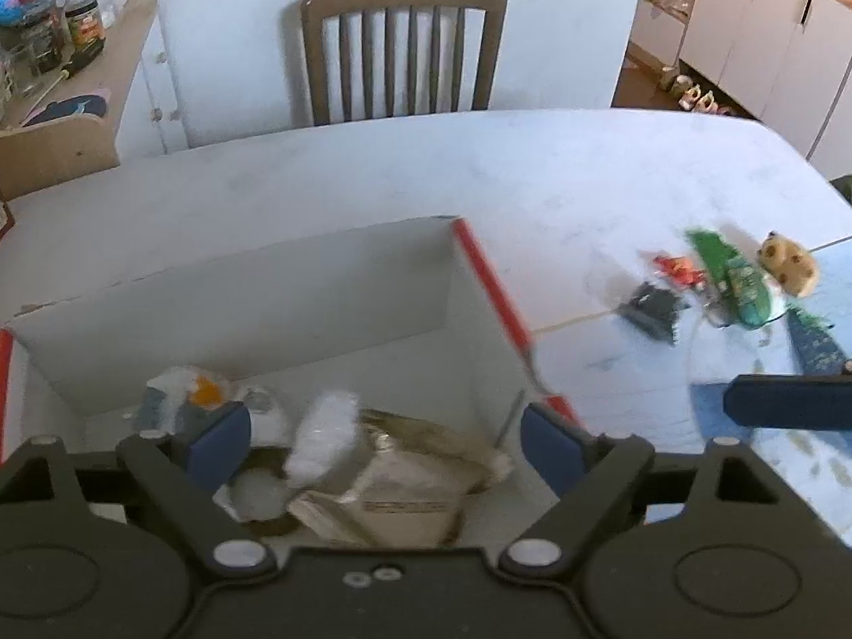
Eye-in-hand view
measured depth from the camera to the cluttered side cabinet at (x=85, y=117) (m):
0.45
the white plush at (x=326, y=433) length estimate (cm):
6
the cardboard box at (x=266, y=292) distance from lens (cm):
28
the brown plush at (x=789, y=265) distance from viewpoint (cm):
37
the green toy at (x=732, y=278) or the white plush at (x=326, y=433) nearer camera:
white plush
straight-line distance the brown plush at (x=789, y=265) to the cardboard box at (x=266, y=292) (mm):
472
